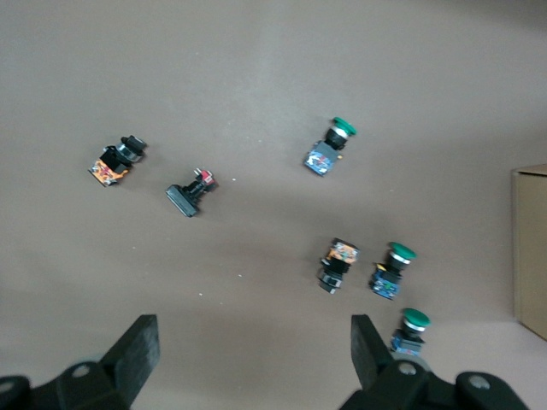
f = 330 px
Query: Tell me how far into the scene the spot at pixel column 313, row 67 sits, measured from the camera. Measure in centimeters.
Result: Depth: 45.6 cm.
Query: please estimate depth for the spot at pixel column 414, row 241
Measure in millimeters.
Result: 499 mm or so.
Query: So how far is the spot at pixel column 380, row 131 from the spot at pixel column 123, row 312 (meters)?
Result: ~0.473 m
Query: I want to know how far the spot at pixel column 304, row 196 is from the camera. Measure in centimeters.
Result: The spot at pixel column 304, row 196 sits about 48.4 cm away.
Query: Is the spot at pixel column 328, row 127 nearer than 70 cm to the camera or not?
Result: Yep
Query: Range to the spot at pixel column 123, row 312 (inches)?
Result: That's 20.1 in.
